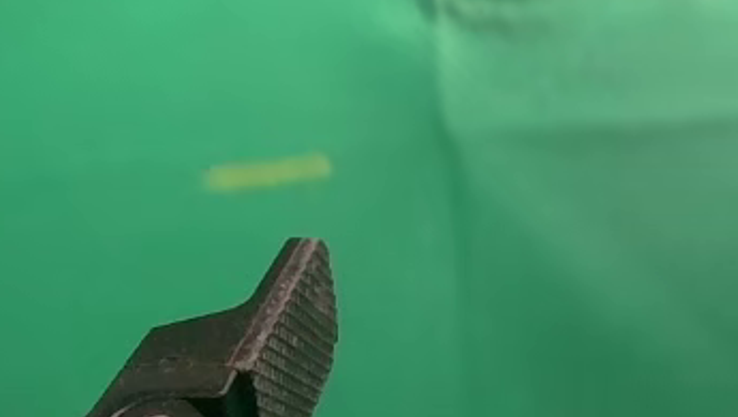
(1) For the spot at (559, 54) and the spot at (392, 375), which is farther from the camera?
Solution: My answer is the spot at (559, 54).
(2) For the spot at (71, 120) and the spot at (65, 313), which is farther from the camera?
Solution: My answer is the spot at (71, 120).
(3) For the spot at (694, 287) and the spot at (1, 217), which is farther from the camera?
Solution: My answer is the spot at (1, 217).
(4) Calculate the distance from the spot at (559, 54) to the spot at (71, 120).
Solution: It comes to 20.2 cm.
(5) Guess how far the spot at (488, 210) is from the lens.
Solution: Its depth is about 34.7 cm.
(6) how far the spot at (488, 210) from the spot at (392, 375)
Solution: That's roughly 7.4 cm.
